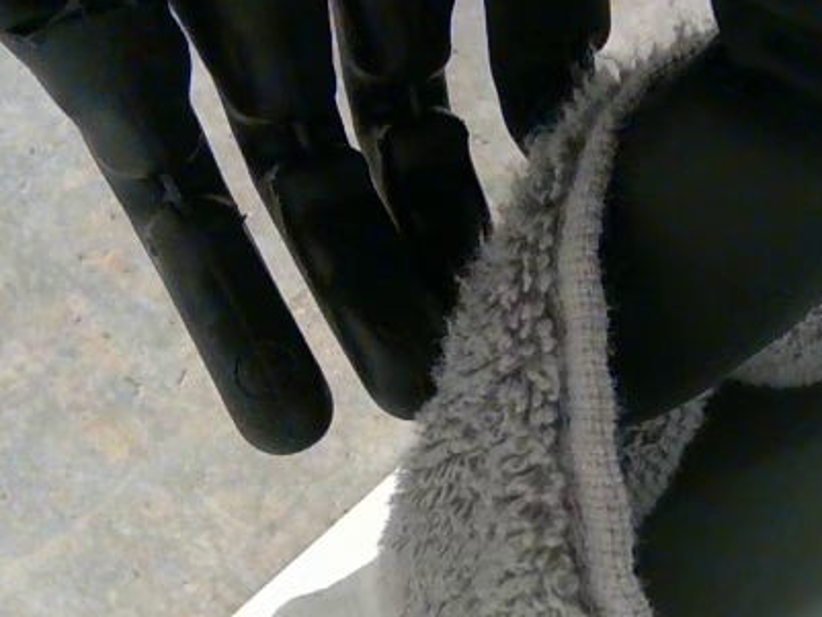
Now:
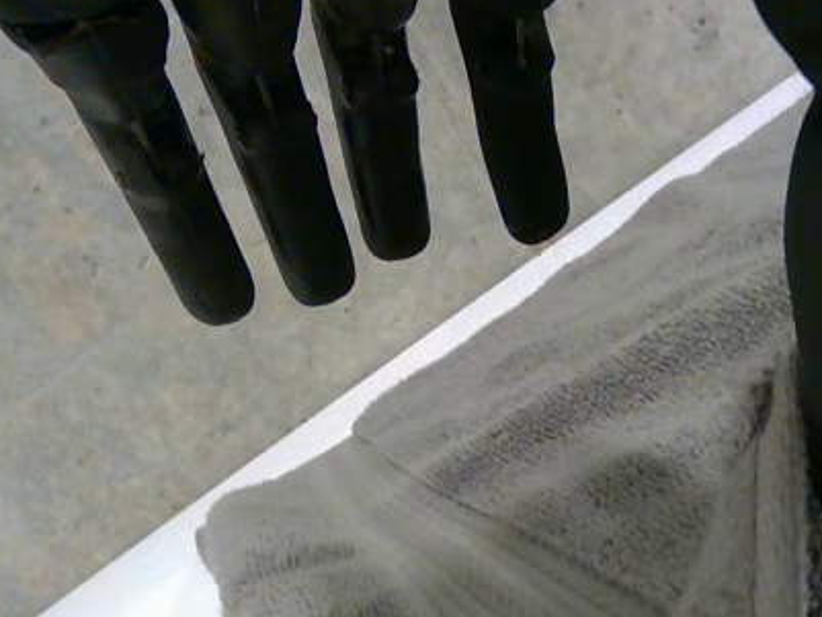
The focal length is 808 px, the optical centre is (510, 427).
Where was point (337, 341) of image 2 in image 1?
[371, 431]
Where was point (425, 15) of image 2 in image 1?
hidden
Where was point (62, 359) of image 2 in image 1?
[112, 478]
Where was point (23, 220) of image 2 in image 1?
[67, 351]
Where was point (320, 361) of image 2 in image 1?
[357, 453]
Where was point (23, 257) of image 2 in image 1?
[69, 385]
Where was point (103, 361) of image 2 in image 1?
[151, 476]
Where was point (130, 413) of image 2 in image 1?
[180, 522]
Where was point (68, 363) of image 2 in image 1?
[118, 481]
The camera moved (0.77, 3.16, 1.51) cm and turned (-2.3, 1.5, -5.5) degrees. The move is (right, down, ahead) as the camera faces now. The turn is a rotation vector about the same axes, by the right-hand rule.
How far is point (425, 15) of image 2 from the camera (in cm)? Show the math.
In image 1: hidden, so can't triangulate
Depth by eye ≈ 57.3 cm
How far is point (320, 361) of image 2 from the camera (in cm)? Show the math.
In image 1: (357, 453)
Lens distortion: small
Without the rotation = (357, 453) rotated by (2.3, -1.5, 5.5) degrees = (335, 405)
Shift in y = 405 - 361 = 44 px
Pixels from centre = 405 - 427 = -22 px
Depth = (focal length · move down - pixels from centre · move ahead) / shift = (808 · 3.16 - (-22) · 1.51) / 44 = (2553.28 - (-33.22)) / 44 = 2586.5 / 44 = 58.8 cm
